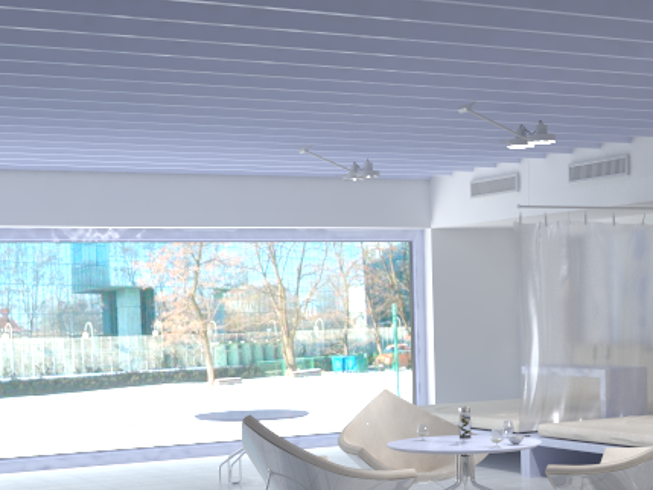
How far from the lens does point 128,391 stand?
1315cm

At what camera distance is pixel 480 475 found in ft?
32.5

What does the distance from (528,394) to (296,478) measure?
3.70 m

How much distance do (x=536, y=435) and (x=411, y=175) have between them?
3635 millimetres

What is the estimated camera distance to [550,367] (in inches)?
390

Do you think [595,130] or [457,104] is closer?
[457,104]

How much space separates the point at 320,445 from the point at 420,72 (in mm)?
5971

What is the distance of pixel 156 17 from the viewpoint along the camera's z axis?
5.56 m

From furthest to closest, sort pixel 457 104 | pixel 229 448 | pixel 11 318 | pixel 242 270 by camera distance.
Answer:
pixel 242 270 → pixel 11 318 → pixel 229 448 → pixel 457 104

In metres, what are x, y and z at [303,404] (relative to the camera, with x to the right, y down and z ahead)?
(-0.24, 1.66, 14.04)

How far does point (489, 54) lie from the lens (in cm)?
674

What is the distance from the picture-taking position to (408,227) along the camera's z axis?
1267 cm

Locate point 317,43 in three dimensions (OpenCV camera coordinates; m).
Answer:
(-0.04, -0.91, 6.30)

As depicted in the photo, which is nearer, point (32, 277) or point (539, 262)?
point (539, 262)

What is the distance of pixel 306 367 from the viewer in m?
14.1

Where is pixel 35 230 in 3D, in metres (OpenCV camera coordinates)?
(-2.39, -0.11, 11.15)

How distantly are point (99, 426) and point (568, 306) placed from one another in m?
5.16

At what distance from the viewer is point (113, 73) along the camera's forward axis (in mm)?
6935

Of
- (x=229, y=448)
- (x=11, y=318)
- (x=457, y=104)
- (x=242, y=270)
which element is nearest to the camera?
(x=457, y=104)

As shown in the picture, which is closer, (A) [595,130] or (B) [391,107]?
(B) [391,107]

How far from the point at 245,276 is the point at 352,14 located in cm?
838

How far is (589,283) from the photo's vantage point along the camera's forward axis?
10.1m

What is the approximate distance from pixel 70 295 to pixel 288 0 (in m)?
7.96
